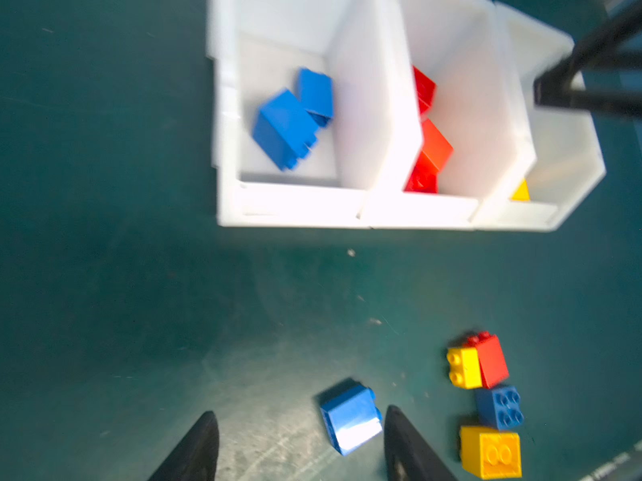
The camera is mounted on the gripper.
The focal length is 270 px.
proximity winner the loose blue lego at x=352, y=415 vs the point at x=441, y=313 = The loose blue lego at x=352, y=415
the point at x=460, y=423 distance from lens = 25.5 centimetres
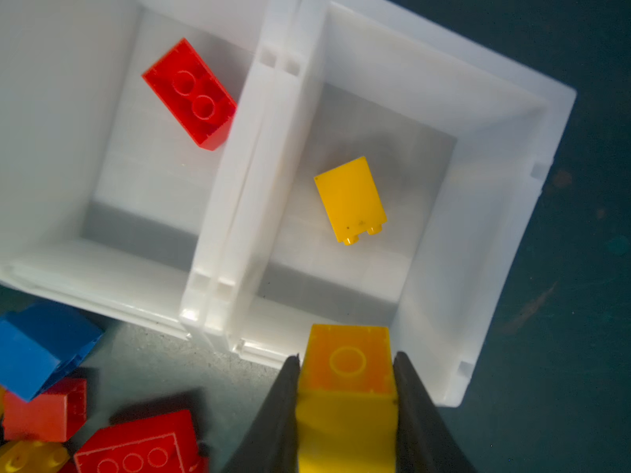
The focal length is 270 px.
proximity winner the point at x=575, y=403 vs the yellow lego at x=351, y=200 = The yellow lego at x=351, y=200
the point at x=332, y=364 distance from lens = 8.2 centimetres
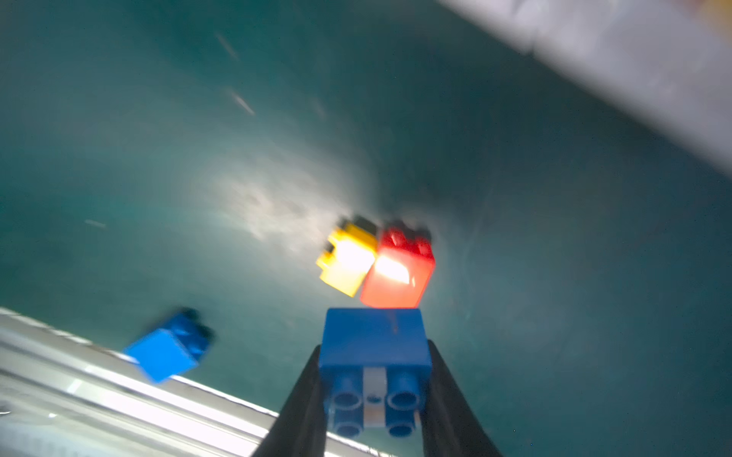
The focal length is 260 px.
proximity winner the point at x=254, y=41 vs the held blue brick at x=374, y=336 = The held blue brick at x=374, y=336
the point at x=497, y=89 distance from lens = 13.1 centimetres
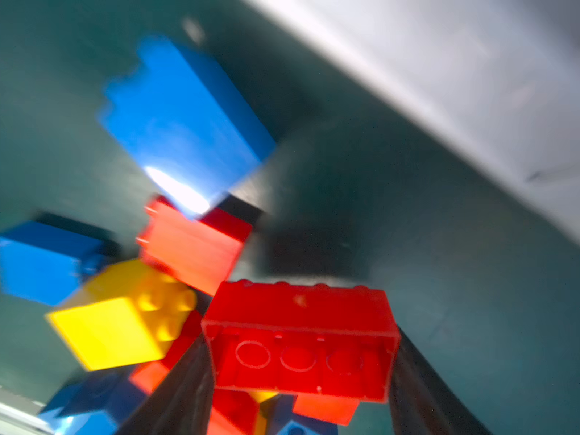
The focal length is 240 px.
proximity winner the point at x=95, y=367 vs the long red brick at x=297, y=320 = The long red brick at x=297, y=320
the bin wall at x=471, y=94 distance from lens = 8.8 centimetres
